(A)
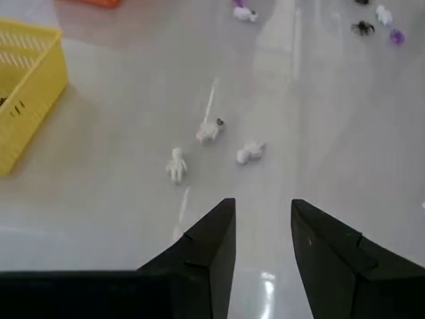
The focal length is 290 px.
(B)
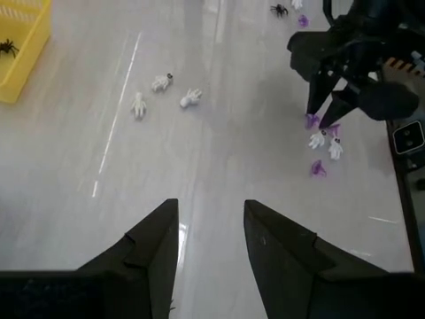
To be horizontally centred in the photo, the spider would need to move right.
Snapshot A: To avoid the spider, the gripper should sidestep left.
